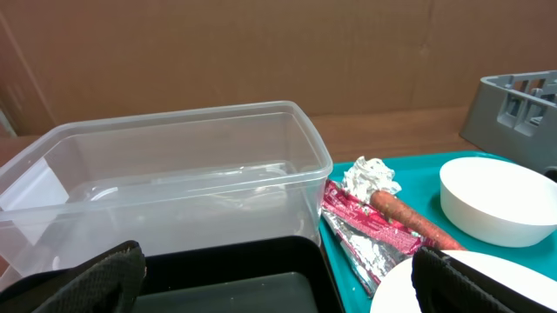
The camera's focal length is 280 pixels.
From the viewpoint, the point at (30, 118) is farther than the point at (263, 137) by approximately 200 mm.
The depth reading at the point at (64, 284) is 63 mm.
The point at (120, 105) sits 605 mm from the camera.
